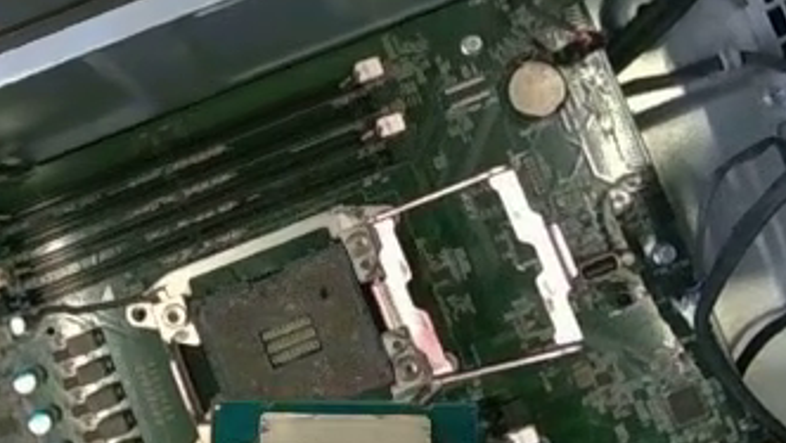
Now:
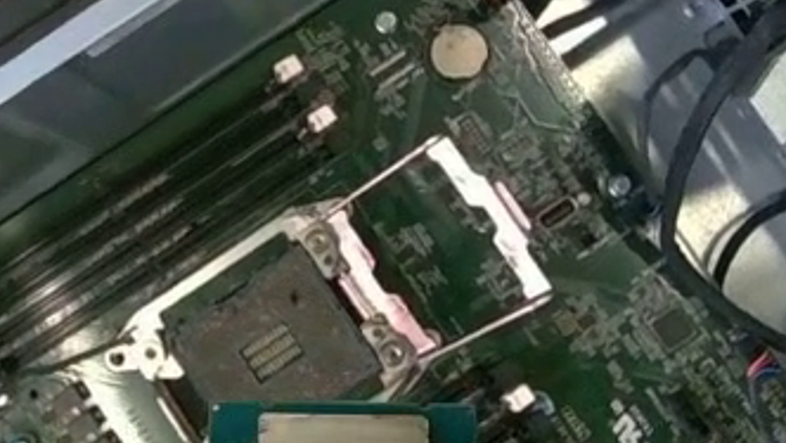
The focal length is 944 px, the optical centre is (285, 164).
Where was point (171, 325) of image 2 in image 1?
[198, 294]
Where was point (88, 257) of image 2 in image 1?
[132, 209]
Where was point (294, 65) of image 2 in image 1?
[375, 67]
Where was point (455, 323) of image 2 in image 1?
[475, 353]
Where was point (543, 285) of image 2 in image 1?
[575, 334]
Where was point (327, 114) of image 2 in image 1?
[397, 122]
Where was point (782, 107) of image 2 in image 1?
out of view
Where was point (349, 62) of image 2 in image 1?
[426, 77]
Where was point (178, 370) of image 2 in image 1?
[196, 339]
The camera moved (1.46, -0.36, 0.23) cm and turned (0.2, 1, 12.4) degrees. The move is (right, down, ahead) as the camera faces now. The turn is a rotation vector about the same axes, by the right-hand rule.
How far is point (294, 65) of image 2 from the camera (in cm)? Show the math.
In image 1: (375, 67)
Lens distortion: small
With the camera's turn undone = (375, 67) rotated by (-0.2, -1, -12.4) degrees = (336, 55)
Parallax in x = 336 - 294 = 42 px
Pixels from centre = 336 - 285 = 51 px
Depth = (focal length * move right - pixels from centre * move ahead) / parallax = (944 * 1.46 - 51 * 0.23) / 42 = (1378.24 - 11.73) / 42 = 1366.51 / 42 = 32.5 cm
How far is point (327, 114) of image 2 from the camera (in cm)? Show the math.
In image 1: (397, 122)
Lens distortion: small
With the camera's turn undone = (397, 122) rotated by (-0.2, -1, -12.4) degrees = (369, 104)
Parallax in x = 369 - 327 = 42 px
Pixels from centre = 369 - 285 = 84 px
Depth = (focal length * move right - pixels from centre * move ahead) / parallax = (944 * 1.46 - 84 * 0.23) / 42 = (1378.24 - 19.32) / 42 = 1358.92 / 42 = 32.4 cm
